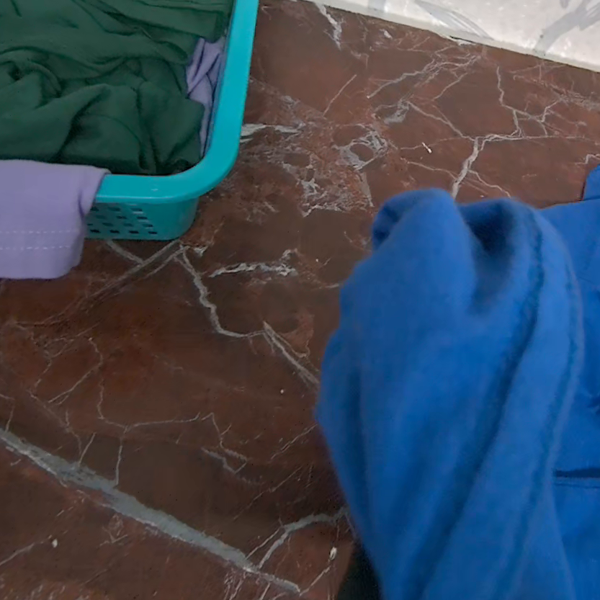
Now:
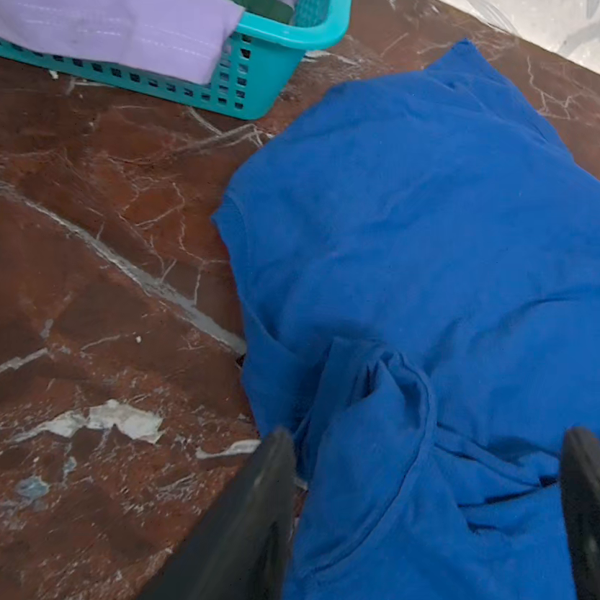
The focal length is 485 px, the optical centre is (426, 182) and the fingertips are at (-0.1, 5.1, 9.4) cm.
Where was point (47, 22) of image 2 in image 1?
out of view
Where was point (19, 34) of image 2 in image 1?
out of view
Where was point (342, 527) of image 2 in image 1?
out of view
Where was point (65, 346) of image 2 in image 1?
out of view
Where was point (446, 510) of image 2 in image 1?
out of view
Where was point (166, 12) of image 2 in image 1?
[4, 211]
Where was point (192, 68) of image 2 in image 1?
[49, 263]
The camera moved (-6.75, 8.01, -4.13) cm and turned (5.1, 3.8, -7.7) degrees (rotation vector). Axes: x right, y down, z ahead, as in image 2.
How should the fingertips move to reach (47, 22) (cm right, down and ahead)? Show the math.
Match in image 1: out of view, so can't triangulate
Depth ≈ 22.5 cm
Right of the camera ≈ -17.6 cm
Down from the camera ≈ -7.0 cm
Offset = (right, down, depth) - fingertips = (-17.6, -7.0, 22.5) - (-0.1, 5.1, 9.4) = (-17.5, -12.1, 13.1) cm
Would closing now pinch that exact spot? no
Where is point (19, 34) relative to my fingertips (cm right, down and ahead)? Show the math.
Match in image 1: out of view, so can't triangulate
Depth ≈ 22.7 cm
Right of the camera ≈ -19.2 cm
Down from the camera ≈ -6.5 cm
Offset = (right, down, depth) - fingertips = (-19.2, -6.5, 22.7) - (-0.1, 5.1, 9.4) = (-19.1, -11.6, 13.3) cm
Would closing now pinch that exact spot? no
